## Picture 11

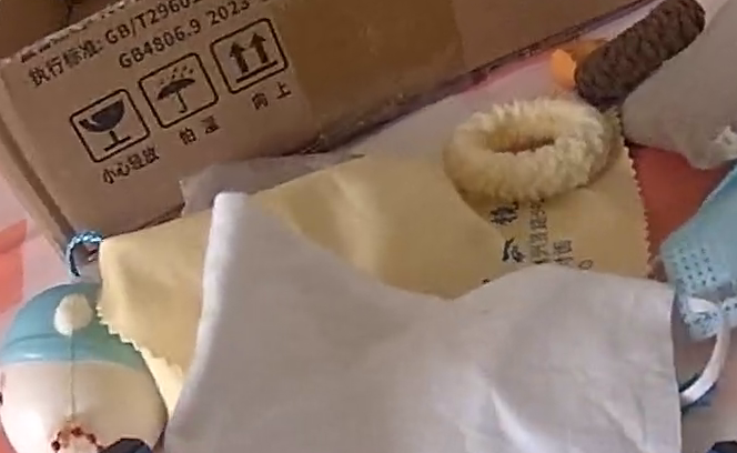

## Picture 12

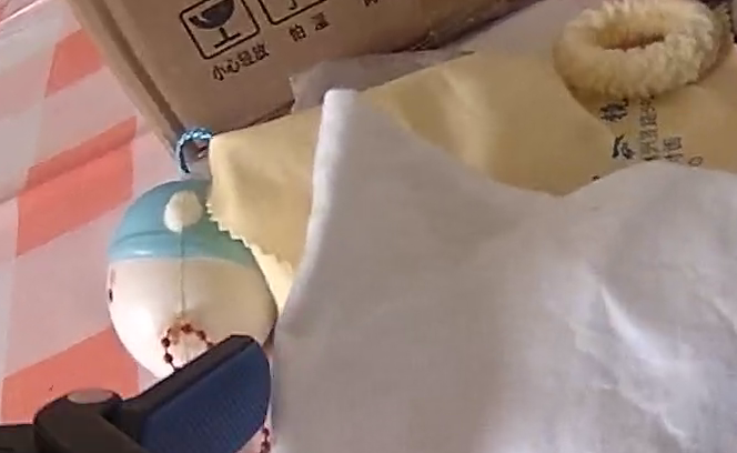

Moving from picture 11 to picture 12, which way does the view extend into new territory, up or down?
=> down
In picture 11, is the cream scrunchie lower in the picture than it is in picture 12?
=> yes
